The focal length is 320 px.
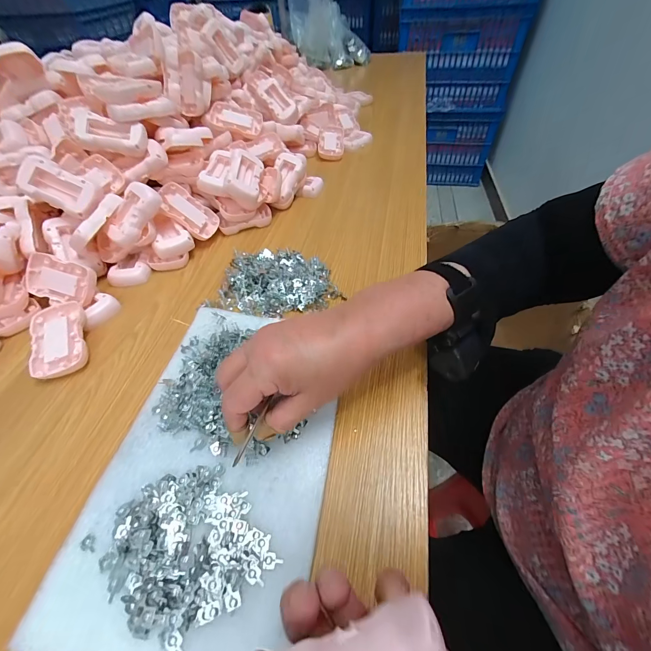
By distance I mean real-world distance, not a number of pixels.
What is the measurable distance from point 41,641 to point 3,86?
27.47 inches

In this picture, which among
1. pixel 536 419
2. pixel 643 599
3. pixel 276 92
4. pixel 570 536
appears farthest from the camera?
pixel 276 92

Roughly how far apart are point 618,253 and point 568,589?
0.274 meters

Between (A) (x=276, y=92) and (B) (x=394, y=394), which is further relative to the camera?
(A) (x=276, y=92)

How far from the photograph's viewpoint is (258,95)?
0.660m

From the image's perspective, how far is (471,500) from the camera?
0.573 m

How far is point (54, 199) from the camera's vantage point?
0.415m

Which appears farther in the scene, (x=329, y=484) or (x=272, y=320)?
(x=272, y=320)

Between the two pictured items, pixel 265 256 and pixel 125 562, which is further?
pixel 265 256

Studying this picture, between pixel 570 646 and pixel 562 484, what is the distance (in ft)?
0.458

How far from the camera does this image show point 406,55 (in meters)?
1.340

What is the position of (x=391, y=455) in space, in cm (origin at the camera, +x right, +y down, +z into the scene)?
(5.8, 11.5, 28.2)

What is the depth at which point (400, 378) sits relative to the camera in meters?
0.331

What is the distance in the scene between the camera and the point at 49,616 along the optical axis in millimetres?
214

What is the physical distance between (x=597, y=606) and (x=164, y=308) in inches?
19.73

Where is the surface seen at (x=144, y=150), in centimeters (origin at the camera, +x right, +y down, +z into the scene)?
(-27.2, -26.3, 48.0)

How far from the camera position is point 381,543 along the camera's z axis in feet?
0.782

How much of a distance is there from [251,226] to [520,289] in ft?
1.309

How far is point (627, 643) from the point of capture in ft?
0.706

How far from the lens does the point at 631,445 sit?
0.679ft

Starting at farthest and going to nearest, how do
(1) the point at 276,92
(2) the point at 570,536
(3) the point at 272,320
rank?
(1) the point at 276,92 → (3) the point at 272,320 → (2) the point at 570,536

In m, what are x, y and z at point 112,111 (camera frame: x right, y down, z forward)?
(-0.306, -0.307, 0.459)

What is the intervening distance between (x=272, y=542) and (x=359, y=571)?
66mm
